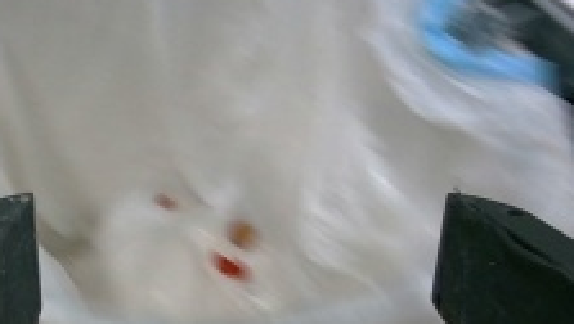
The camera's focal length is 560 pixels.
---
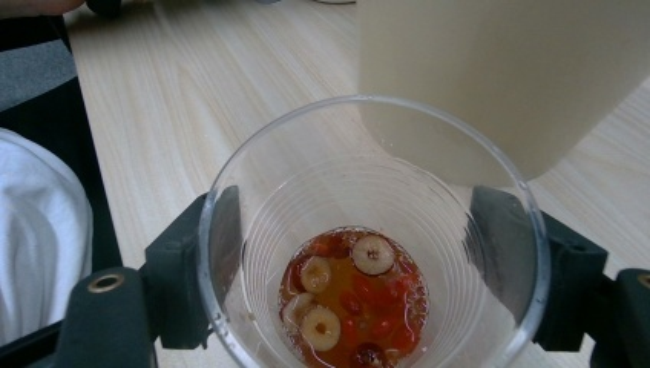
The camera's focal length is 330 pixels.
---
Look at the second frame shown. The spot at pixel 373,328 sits 3 in from the camera.
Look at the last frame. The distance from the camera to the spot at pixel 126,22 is 11 in.
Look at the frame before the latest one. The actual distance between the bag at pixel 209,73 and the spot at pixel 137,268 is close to 5 in.
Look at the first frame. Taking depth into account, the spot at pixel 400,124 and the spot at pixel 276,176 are 4 in apart.
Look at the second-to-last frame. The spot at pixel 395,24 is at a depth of 9 in.
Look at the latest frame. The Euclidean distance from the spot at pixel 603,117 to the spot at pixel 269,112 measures 7 in.
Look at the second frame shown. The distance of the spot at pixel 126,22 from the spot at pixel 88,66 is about 2 in.
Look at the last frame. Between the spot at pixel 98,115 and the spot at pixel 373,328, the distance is 9 in.
